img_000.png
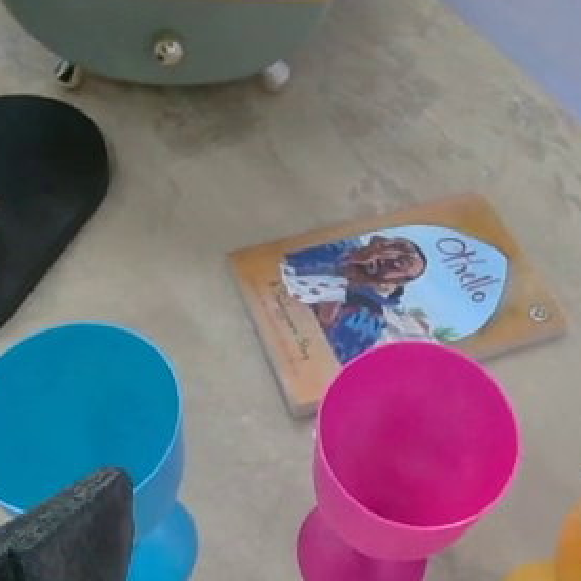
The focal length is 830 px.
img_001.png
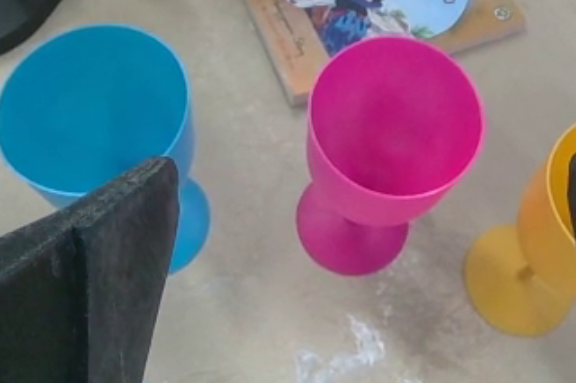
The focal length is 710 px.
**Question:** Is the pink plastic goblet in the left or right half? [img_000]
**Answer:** right

